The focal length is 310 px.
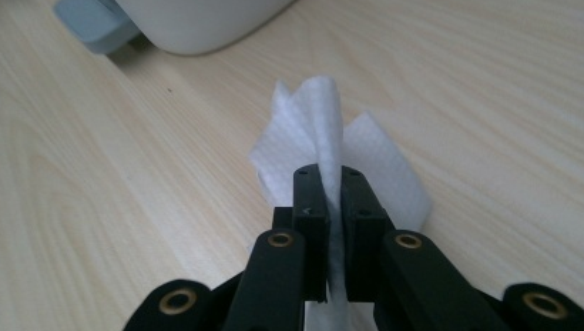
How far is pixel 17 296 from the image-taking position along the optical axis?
155mm

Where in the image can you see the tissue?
(328, 131)

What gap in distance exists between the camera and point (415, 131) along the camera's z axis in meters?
0.151

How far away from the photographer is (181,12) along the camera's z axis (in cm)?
17.3

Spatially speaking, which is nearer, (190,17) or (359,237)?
(359,237)

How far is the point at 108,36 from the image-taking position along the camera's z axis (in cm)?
18.6

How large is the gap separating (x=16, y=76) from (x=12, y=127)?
0.052 m

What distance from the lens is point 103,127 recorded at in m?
0.194

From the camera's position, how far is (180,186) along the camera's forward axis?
16.4cm

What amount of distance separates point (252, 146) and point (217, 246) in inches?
2.13

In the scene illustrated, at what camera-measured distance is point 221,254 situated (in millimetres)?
144

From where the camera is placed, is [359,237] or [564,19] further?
[564,19]

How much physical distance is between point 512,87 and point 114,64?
0.807 ft

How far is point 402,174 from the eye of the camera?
12.8 centimetres

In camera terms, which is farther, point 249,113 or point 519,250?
point 249,113

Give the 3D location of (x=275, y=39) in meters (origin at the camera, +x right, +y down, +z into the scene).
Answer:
(-0.010, -0.080, 0.198)

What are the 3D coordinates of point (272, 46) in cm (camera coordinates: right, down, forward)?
(-1.2, -7.5, 19.5)

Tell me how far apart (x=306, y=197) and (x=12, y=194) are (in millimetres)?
198
